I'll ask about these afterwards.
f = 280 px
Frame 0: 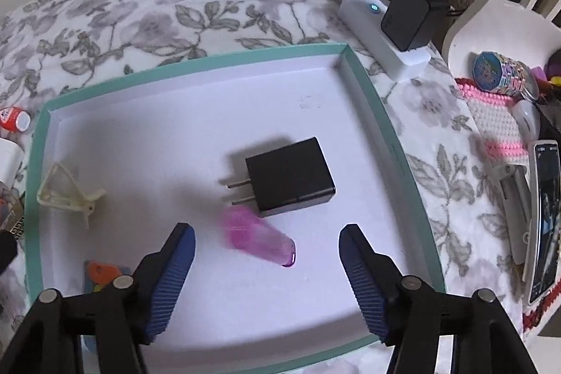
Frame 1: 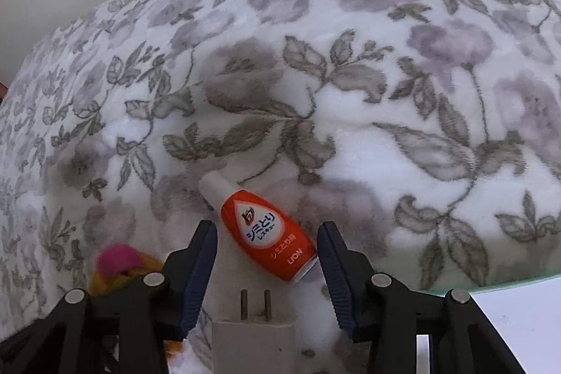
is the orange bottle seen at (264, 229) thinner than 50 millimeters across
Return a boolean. True
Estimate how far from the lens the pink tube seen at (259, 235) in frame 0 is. 180 millimeters.
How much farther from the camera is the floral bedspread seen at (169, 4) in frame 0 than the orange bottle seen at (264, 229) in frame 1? 162 millimeters.
